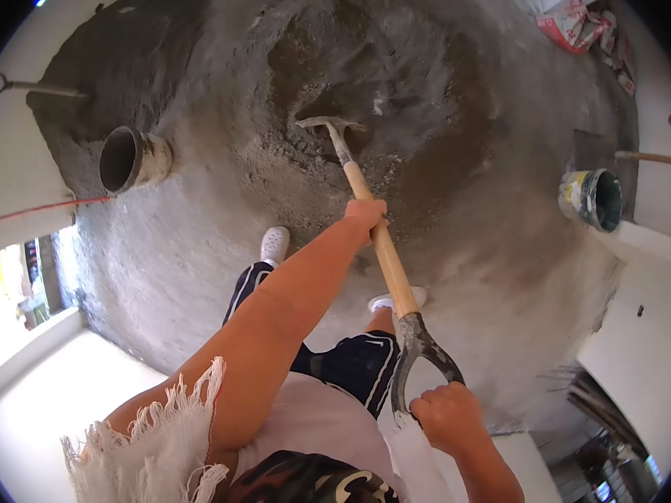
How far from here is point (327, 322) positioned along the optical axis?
1.239m

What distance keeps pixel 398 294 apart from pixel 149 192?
1.366 metres

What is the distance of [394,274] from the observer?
0.428m

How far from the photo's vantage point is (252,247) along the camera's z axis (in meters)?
1.173

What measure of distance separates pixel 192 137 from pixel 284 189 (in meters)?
0.592

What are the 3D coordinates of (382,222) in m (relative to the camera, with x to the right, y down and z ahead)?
(0.090, -0.056, 0.492)

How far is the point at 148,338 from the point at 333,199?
158.8 centimetres

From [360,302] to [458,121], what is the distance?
35.75 inches

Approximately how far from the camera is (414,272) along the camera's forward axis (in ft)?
3.848

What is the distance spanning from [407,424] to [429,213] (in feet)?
3.254

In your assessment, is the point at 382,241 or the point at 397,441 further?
the point at 382,241

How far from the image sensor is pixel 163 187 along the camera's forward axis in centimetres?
110.4

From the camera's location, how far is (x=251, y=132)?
3.107 ft

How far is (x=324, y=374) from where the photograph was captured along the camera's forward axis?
21.36 inches

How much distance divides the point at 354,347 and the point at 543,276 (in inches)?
48.51

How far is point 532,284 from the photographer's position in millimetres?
1137

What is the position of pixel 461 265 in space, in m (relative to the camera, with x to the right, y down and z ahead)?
(0.605, 0.060, 1.134)

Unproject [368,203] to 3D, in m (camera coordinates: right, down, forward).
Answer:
(0.062, -0.092, 0.483)

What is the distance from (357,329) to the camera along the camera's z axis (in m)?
1.266
